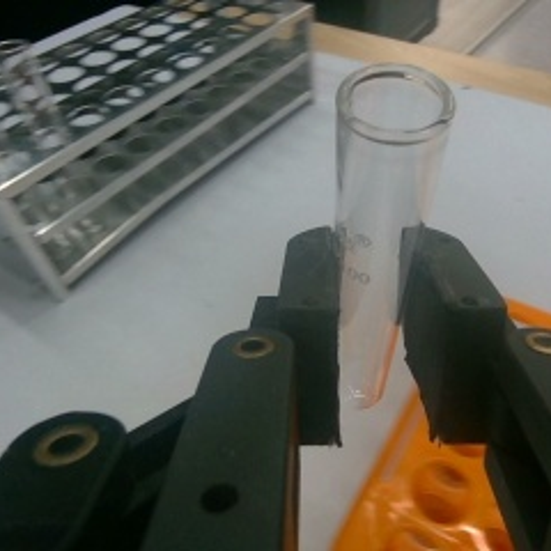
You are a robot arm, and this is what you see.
Input: What's the actual width across the faint tube at (28, 90)?
Output: 0.7 inches
Input: I want to know how far the faint tube at (28, 90) is from the metal rack at (184, 76).
A. 7.7 inches
B. 4.9 inches
C. 3.2 inches
Output: C
Input: Quick one: depth of the faint tube at (28, 90)?
A. 13.7 inches
B. 33.1 inches
C. 8.8 inches
D. 21.3 inches
Output: C
Input: Quick one: depth of the metal rack?
A. 10.9 inches
B. 5.4 inches
Output: A
